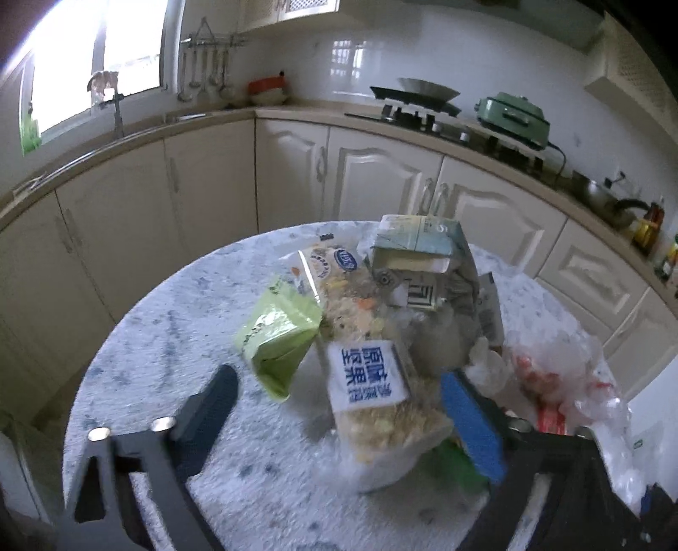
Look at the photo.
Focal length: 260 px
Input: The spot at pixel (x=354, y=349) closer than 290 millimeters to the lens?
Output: yes
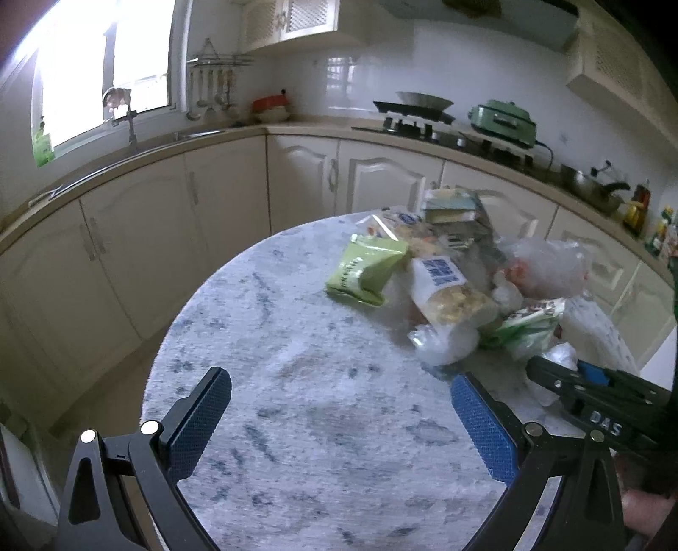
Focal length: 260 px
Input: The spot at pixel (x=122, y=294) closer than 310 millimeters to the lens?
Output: no
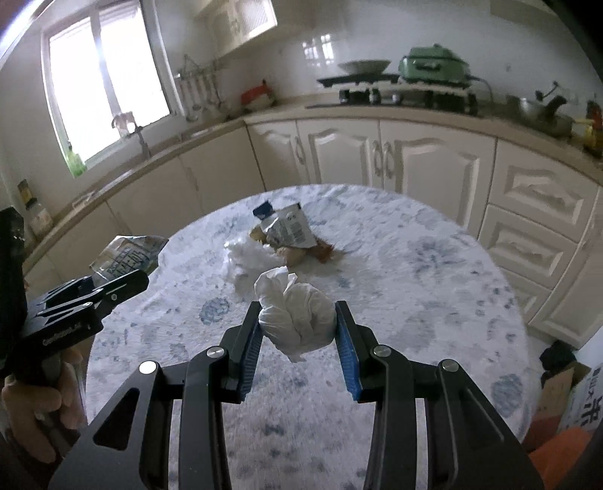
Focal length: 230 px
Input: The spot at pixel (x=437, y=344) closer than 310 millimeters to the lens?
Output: yes
